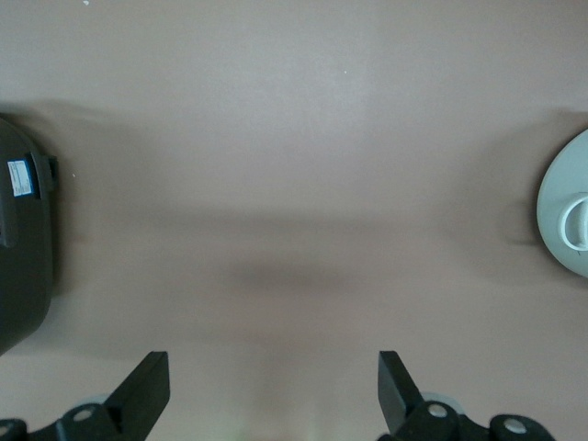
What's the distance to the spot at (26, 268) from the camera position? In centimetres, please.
47.6 cm.

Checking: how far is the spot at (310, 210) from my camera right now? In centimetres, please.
55.4 cm.

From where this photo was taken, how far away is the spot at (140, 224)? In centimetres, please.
56.1 cm.

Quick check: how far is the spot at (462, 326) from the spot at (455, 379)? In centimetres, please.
10.2 cm.

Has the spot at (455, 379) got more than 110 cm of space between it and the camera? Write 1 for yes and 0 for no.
0

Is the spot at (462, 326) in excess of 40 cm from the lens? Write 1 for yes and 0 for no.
1

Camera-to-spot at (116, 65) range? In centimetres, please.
51.0 cm.

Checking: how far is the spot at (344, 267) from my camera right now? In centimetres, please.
57.4 cm.

